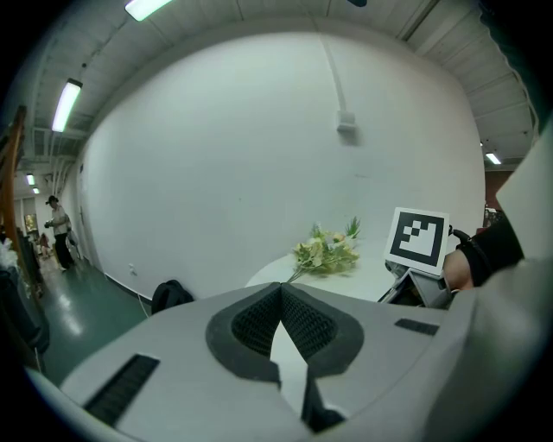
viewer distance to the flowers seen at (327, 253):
13.5 inches.
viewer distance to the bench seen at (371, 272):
12.8 inches.
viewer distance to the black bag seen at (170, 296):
23.8 inches.
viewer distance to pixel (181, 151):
23.3 inches.
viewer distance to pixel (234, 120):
21.5 inches.
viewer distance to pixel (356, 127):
20.1 inches.
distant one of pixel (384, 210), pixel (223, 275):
Pixel (223, 275).
